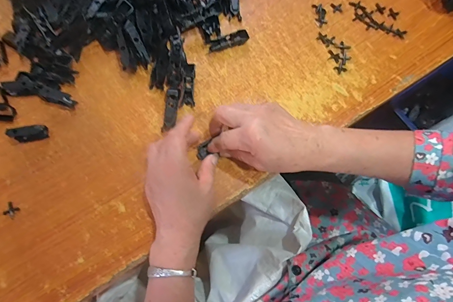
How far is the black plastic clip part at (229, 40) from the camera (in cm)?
42.8
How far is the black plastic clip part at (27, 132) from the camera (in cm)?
38.3
